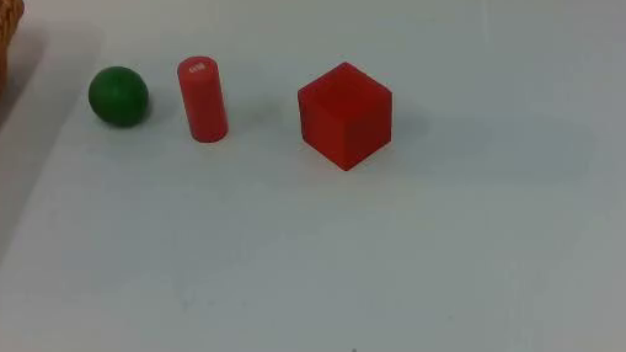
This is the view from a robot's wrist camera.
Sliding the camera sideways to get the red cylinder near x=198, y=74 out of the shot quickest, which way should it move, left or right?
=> right
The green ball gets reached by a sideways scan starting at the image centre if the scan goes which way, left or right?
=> left
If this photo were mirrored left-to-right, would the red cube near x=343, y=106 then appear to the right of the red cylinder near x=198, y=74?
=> no
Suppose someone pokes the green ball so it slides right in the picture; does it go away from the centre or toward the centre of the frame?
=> toward the centre
